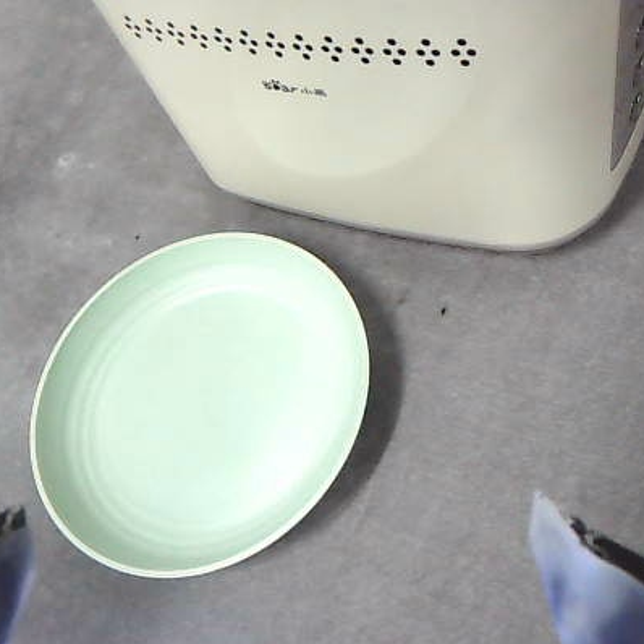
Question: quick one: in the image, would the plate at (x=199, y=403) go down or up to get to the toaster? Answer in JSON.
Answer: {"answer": "up"}

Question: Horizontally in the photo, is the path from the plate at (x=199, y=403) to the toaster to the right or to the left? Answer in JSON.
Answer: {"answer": "right"}

